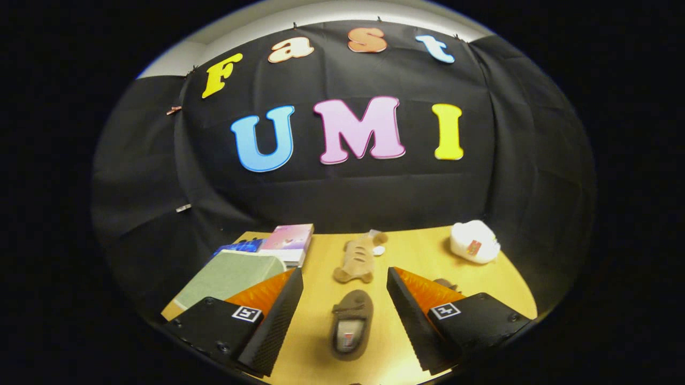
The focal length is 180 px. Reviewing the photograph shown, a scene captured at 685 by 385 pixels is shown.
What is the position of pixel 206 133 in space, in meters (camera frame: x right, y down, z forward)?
(-0.780, -0.419, 0.674)

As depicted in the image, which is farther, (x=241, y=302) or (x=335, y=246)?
(x=335, y=246)

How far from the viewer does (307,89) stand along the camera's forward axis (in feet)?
2.000

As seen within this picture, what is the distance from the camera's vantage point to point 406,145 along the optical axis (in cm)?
69.8

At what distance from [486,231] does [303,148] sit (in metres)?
0.770

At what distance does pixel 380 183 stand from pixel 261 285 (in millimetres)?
707

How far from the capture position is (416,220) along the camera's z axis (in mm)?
818

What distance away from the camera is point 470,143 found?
680 mm

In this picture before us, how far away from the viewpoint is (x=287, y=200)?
80.3 cm

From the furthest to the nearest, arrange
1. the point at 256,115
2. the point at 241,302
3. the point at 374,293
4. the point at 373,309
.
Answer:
the point at 256,115 > the point at 374,293 > the point at 373,309 > the point at 241,302

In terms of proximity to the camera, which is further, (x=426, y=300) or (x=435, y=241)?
(x=435, y=241)

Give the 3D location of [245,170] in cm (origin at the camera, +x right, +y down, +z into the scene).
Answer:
(-50.2, -16.3, 76.0)

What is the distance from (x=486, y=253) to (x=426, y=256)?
21.5 cm

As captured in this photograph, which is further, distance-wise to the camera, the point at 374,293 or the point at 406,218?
the point at 406,218

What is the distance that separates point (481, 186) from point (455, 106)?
51.1 centimetres

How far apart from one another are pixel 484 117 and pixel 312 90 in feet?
2.905

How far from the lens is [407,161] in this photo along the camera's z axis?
72.4 centimetres

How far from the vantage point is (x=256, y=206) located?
83.1cm

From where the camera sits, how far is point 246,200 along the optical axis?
822 millimetres

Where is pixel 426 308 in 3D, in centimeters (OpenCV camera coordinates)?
(4.5, 7.1, 7.4)

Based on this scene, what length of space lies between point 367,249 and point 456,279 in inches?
12.13

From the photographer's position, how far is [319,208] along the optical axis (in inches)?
31.83

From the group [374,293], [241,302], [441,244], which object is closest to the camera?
[241,302]
